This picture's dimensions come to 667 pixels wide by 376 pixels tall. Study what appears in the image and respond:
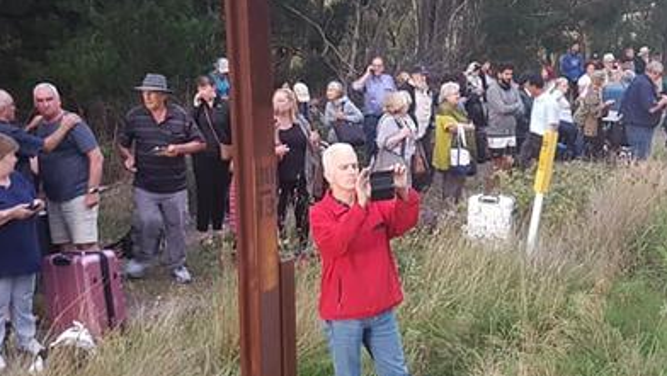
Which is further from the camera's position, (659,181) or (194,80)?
(194,80)

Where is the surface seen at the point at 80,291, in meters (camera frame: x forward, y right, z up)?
(5.29, -1.61, -0.66)

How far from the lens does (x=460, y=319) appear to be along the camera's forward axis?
4.82m

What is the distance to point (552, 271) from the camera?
5405 mm

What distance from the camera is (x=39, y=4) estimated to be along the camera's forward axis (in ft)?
31.7

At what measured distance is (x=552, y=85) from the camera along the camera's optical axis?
970 cm

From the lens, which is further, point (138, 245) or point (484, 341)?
point (138, 245)

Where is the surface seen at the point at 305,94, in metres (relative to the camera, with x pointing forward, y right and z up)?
(9.25, -0.32, 1.07)

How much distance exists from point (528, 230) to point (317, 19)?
34.2 feet

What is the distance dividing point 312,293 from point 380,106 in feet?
19.7

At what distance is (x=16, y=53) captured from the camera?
9753 millimetres

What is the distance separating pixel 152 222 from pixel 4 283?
1807 millimetres

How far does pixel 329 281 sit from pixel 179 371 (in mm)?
1083

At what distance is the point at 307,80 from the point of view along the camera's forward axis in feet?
51.7

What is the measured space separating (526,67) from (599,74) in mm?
8480

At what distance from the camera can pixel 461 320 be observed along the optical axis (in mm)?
4814

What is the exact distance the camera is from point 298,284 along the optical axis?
541 centimetres

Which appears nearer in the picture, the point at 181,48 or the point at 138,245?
the point at 138,245

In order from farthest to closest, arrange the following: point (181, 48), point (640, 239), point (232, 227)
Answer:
point (181, 48)
point (232, 227)
point (640, 239)

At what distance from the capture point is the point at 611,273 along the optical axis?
577cm

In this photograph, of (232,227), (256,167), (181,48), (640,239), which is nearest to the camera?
(256,167)

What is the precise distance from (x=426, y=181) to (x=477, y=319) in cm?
397

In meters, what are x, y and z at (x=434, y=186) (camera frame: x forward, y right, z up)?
(10.35, 1.31, 0.02)
